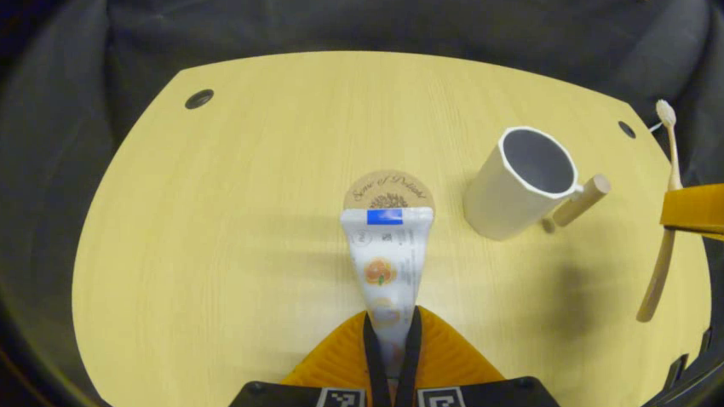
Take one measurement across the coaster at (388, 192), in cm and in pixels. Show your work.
True span ≈ 9.2 cm
Opposite edges: (349, 190), (426, 187)
Span in pixels = √((426 − 349)² + (190 − 187)²) = 77 px
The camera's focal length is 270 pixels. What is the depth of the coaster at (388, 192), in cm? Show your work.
Distance from the camera = focal length × true span ÷ span in pixels = 270 × 9.2 ÷ 77 = 32.3 cm
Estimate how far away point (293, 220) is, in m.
0.285
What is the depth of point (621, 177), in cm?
37.9
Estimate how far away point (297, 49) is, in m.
0.623
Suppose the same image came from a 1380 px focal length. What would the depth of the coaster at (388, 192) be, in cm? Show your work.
Distance from the camera = focal length × true span ÷ span in pixels = 1380 × 9.2 ÷ 77 = 164.9 cm
